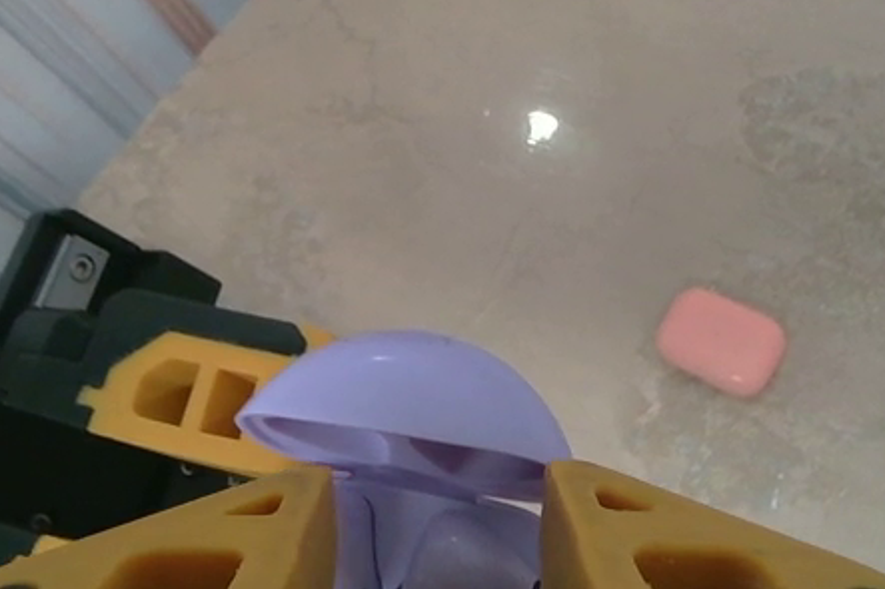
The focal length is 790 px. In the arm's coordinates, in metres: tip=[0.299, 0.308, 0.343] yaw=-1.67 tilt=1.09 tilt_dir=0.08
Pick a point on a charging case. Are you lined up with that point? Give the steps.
Charging case: at (428, 426)
Spot straight below the gripper: (467, 520)
Offset right in the picture ~ -0.001 m
Offset up in the picture ~ 0.009 m
Picture right, in the arm's axes = (cos(yaw), sin(yaw)) = (cos(-1.67), sin(-1.67)) = (-0.099, -0.995)
Picture up, in the arm's axes = (-sin(yaw), cos(yaw)) = (0.995, -0.099)
Move = offset right * picture right + offset up * picture up = -0.001 * (-0.099, -0.995) + 0.009 * (0.995, -0.099) = (0.009, 0.000) m
New position = tip + move = (0.299, 0.308) + (0.009, 0.000) = (0.308, 0.308) m
Length of the move = sqrt(0.009**2 + 0.000**2) = 0.009 m
Lined up (within 0.02 m)? 0.009 < 0.02, so yes
